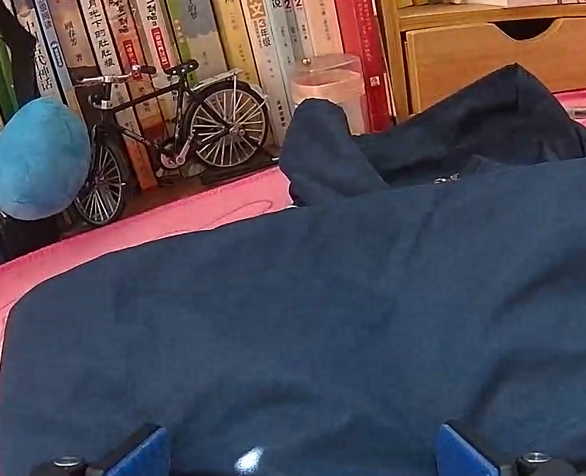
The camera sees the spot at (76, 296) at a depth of twenty centimetres.
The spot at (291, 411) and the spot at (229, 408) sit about two centimetres from each other.
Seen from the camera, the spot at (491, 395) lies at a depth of fifteen centimetres.
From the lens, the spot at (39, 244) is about thirty-five centimetres away.
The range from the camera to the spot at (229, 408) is fifteen centimetres.
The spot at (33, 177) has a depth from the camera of thirty centimetres.
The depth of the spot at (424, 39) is thirty-eight centimetres.
